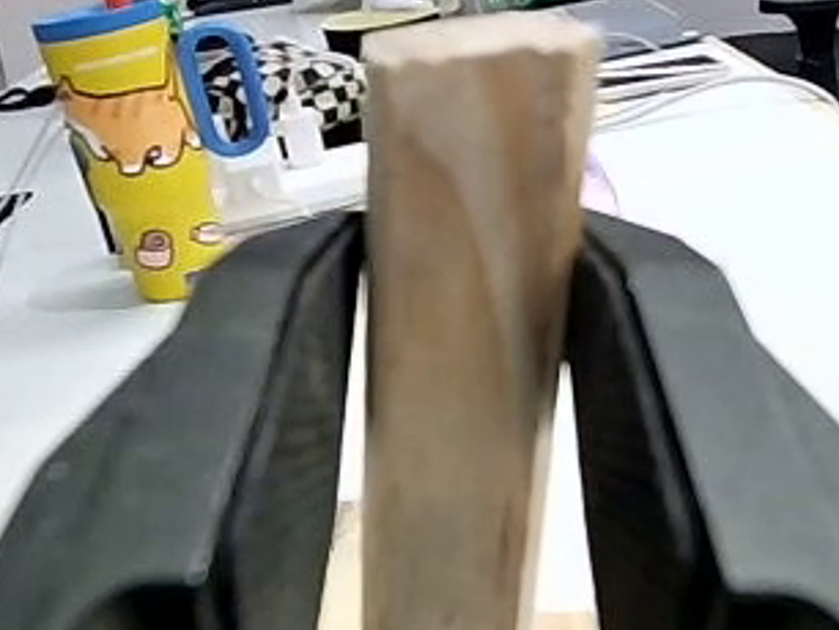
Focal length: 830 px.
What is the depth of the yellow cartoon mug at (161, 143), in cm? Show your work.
Real span: about 13.2 cm
Edges: (83, 169), (268, 108)
Span in pixels = sqrt((268 - 83)^2 + (169 - 108)^2) = 195 px
Distance = focal length * real span / span in pixels = 830 * 13.2 / 195 = 56.2 cm
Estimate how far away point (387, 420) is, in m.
0.096
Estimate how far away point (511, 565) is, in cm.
10.1
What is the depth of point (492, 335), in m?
0.091
